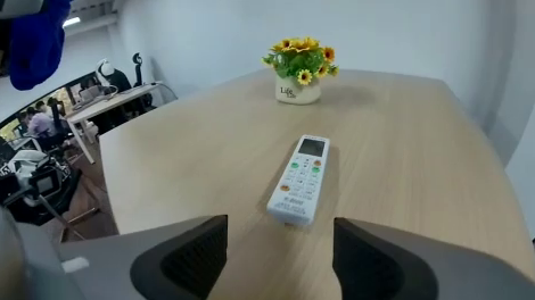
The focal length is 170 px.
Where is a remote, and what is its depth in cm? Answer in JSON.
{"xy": [301, 177], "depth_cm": 17.6}
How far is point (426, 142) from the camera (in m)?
0.233
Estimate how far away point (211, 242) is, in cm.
7.3
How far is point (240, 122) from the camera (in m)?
0.350
